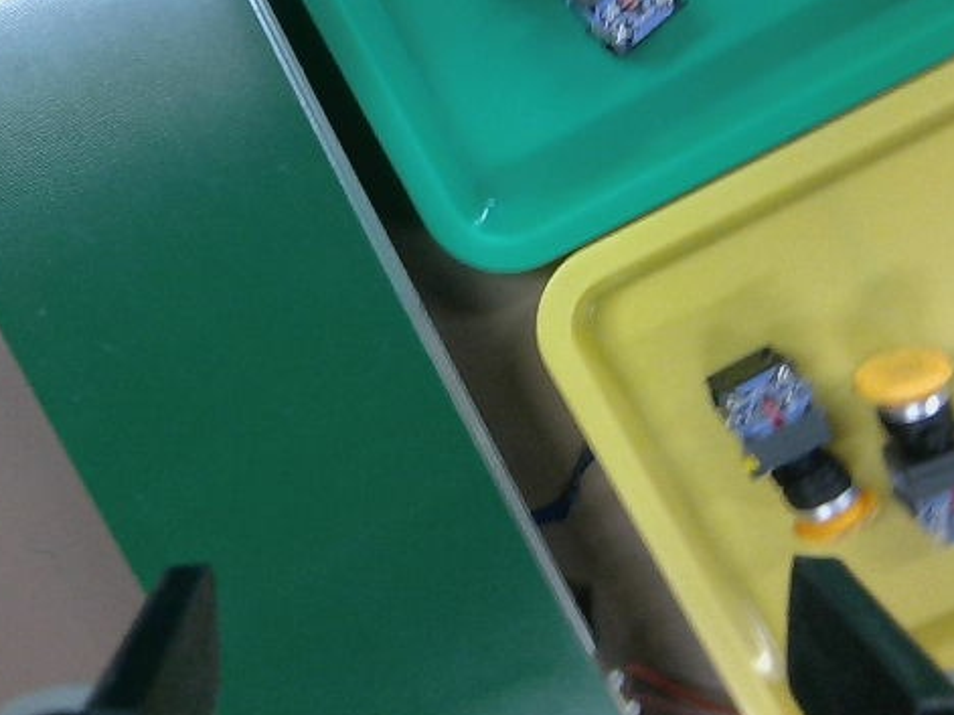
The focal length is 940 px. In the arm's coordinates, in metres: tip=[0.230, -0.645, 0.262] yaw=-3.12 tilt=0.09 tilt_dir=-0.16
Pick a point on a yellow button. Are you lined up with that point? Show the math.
Yellow button: pixel (898, 375)
Going straight down, the gripper lands at: (505, 328)
Error right in the image: about 0.159 m
Error up in the image: about -0.014 m
Image right, in the arm's axes = (cos(yaw), sin(yaw)) = (cos(-3.12), sin(-3.12)) = (-1.000, -0.022)
Image up, in the arm's axes = (-sin(yaw), cos(yaw)) = (0.022, -1.000)
Move = error right * image right + error up * image up = 0.159 * (-1.000, -0.022) + (-0.014) * (0.022, -1.000) = (-0.159, 0.011) m
Target = tip + move = (0.230, -0.645) + (-0.159, 0.011) = (0.071, -0.634) m
Distance to move = sqrt((-0.159)^2 + 0.011^2) = 0.159 m
Lined up (within 0.02 m)? 0.159 >= 0.02, so no
